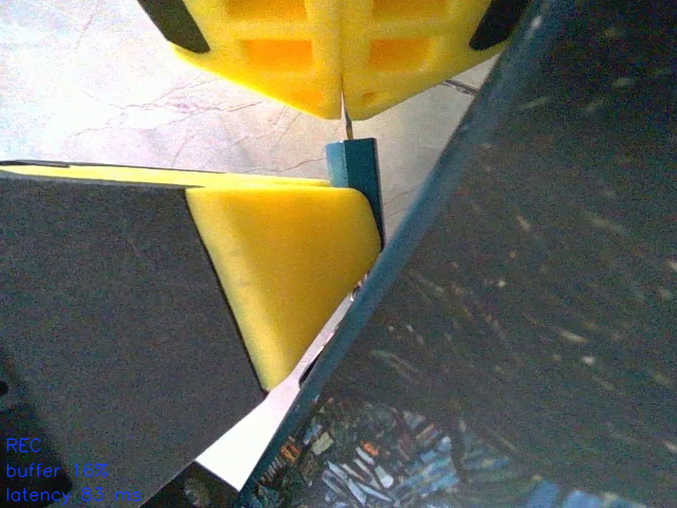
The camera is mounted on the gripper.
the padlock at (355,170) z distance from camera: 8.7 centimeters
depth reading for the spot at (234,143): 15.6 centimeters
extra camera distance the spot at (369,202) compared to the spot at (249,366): 2.7 centimeters
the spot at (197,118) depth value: 16.1 centimeters
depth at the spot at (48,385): 5.4 centimeters
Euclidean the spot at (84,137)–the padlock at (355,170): 18.8 centimeters
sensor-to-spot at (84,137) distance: 21.1 centimeters
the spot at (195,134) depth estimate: 16.5 centimeters
